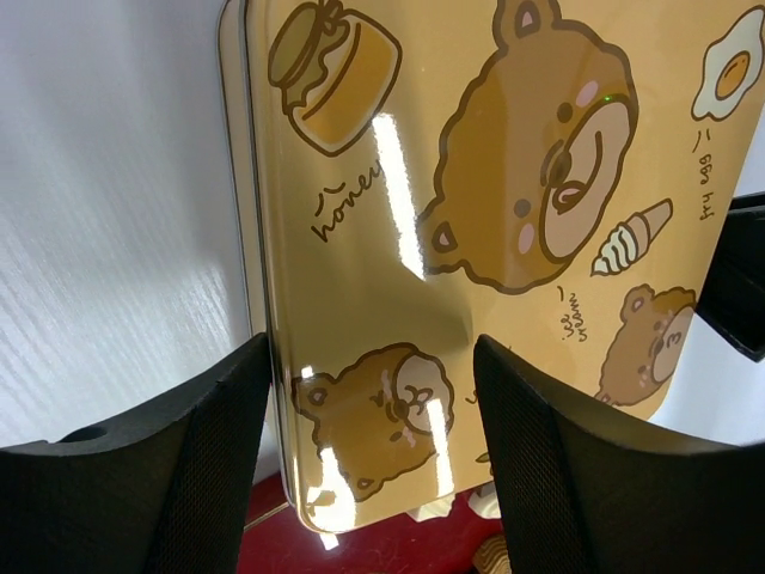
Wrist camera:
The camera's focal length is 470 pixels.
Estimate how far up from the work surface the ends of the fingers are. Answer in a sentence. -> The tips are 5.7cm up.
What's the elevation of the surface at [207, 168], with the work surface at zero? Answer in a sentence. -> It's 0.0cm up.
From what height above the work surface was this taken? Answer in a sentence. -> It's 17.4cm up.
